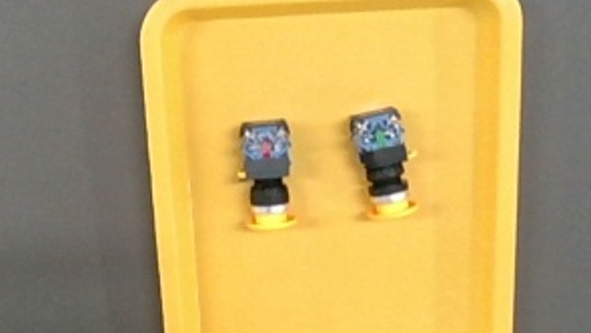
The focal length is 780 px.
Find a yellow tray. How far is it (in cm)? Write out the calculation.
Position in the image: (343, 313)
Edge pixels: (155, 209), (516, 190)
Span in the image = √((516 - 155)² + (209 - 190)²) = 361 px
Actual span ≈ 26.5 cm
Depth = focal length × actual span / span in the image = 780 × 26.5 / 361 = 57.3 cm
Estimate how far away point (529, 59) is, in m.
0.569
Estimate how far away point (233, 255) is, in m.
0.612
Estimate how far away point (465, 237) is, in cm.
60.2
